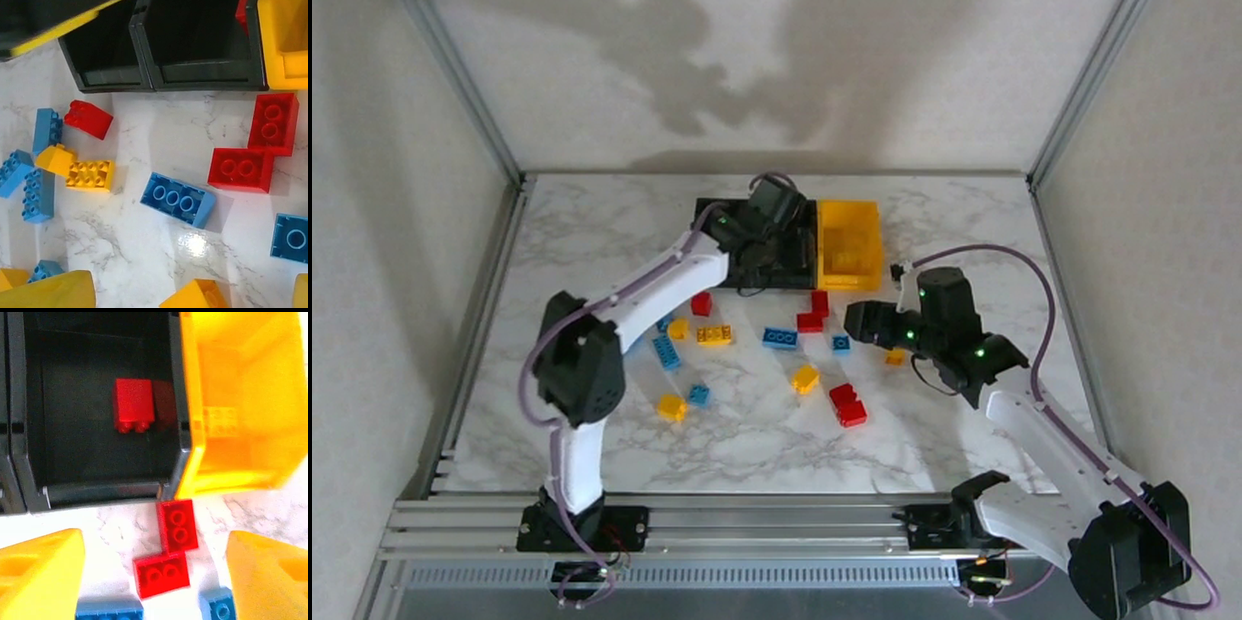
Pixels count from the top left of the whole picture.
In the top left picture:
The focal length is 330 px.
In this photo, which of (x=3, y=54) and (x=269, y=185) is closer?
(x=3, y=54)

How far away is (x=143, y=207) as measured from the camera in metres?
0.34

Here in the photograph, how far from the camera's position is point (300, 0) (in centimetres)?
27.2

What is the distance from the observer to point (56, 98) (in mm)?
504

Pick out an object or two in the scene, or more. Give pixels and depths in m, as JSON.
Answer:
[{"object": "square blue lego", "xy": [298, 239], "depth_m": 0.220}]

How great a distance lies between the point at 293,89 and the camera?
27.8cm

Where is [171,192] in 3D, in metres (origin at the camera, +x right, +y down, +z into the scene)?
(0.016, 0.034, 0.296)

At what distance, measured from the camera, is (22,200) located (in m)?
0.47

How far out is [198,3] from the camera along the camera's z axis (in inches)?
14.37

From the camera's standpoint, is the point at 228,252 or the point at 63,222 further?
the point at 63,222

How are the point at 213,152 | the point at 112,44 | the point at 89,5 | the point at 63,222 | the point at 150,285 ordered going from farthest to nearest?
the point at 112,44
the point at 63,222
the point at 150,285
the point at 213,152
the point at 89,5

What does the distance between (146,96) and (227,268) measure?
0.21 metres

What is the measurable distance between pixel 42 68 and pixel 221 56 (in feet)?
1.09

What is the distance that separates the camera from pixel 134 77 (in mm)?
357

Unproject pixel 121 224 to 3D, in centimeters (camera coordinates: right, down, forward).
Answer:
(-3.3, 7.3, 34.7)

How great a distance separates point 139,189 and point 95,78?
0.471ft

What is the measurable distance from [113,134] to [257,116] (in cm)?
18.6

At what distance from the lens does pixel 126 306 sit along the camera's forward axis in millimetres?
310
